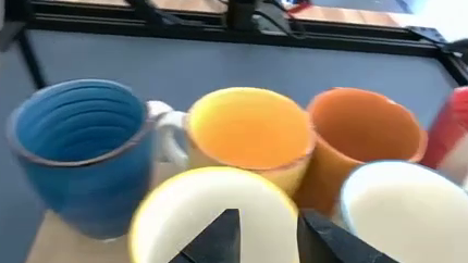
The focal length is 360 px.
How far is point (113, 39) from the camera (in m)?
0.554
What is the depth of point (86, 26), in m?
0.554
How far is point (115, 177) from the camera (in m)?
0.217
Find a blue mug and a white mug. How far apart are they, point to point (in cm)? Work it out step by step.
Blue mug: pixel (82, 126), depth ≈ 26.4 cm
White mug: pixel (410, 212), depth ≈ 21.3 cm
Difference across the image ≈ 22.8 cm
Depth difference = 26.4 - 21.3 = 5.1 cm
Distance = sqrt(difference across the image^2 + depth difference^2) = sqrt(22.8^2 + 5.1^2) = 23.4 cm
